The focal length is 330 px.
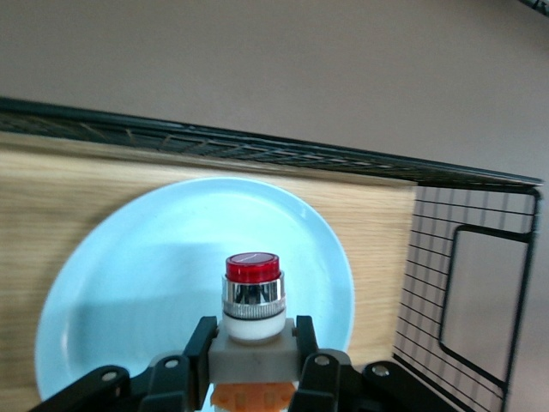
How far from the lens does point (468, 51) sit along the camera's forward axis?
1.602ft

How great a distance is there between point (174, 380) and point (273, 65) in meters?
0.35

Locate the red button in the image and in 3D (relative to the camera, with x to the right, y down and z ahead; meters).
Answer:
(251, 295), at (-0.011, 0.036, 0.138)

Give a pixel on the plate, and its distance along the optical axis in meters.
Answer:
(121, 283), 0.223 meters

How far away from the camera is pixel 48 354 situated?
19.1cm

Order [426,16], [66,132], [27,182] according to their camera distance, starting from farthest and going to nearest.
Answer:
[426,16] → [27,182] → [66,132]

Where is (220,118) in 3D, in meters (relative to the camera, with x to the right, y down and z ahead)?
(-0.062, -0.099, 0.359)

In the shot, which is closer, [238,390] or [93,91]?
[238,390]

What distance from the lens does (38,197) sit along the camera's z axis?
0.847ft

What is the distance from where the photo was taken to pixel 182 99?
34.1cm

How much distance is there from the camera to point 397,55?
440mm

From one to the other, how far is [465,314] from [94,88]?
0.58 m

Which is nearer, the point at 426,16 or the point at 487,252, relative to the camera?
the point at 426,16

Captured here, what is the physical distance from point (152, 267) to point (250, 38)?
267 mm

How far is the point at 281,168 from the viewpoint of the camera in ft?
1.08

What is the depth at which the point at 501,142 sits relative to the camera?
544mm

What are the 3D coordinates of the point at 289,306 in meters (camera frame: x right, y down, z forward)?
(0.010, 0.080, 0.274)

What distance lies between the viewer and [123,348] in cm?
22.6

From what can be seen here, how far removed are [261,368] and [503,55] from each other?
0.61m
